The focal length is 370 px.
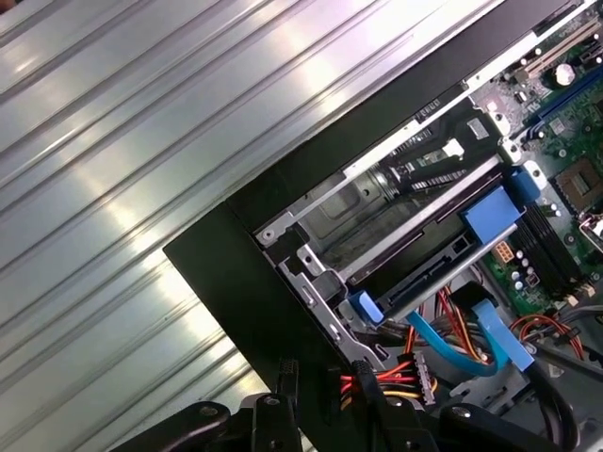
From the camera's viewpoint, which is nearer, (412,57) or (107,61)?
(107,61)

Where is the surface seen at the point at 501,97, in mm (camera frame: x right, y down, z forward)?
(186, -125, 344)

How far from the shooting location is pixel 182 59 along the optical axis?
1.096 feet

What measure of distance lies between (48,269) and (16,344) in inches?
2.78

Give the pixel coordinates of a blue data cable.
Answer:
(455, 357)

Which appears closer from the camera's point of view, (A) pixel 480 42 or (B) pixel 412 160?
(A) pixel 480 42

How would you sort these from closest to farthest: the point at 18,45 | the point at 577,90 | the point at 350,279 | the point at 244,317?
the point at 244,317 < the point at 350,279 < the point at 18,45 < the point at 577,90

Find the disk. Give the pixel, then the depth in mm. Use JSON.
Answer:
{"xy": [429, 275], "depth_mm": 199}

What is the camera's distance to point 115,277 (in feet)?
1.087

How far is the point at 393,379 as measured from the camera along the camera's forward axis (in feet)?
0.562

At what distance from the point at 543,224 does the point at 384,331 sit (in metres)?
0.191

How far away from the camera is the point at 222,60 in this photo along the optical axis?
13.28 inches

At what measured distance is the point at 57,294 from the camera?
32.7cm

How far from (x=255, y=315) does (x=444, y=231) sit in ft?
0.354

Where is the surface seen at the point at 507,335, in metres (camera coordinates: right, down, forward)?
(0.088, 0.045, 0.158)

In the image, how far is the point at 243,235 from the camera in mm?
167

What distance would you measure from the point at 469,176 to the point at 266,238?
114 mm

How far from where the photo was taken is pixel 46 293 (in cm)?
32.6

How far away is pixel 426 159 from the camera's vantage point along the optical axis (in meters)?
0.280
